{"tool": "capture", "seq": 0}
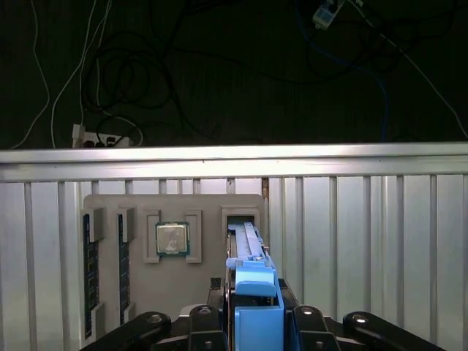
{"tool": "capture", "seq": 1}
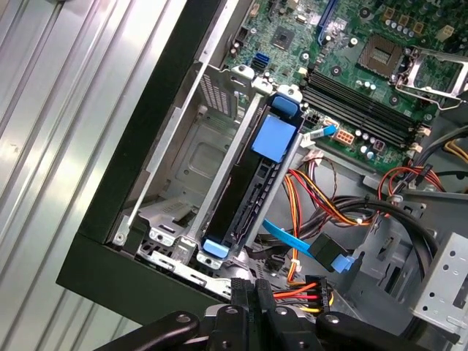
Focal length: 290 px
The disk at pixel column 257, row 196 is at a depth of 20.2 centimetres.
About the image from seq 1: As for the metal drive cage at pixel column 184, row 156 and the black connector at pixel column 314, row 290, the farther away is the metal drive cage.
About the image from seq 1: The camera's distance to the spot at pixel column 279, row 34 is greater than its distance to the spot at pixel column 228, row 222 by 13.5 centimetres.
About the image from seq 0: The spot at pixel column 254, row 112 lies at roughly 115.5 centimetres from the camera.
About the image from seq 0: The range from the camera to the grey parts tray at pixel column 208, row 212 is 33.0 centimetres.
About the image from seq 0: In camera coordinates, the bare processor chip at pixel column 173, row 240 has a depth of 31.8 centimetres.
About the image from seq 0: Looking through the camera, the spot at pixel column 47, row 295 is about 33.9 centimetres away.
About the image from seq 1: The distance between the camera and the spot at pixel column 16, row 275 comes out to 35.7 centimetres.
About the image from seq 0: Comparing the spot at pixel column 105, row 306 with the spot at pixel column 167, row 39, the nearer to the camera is the spot at pixel column 105, row 306.
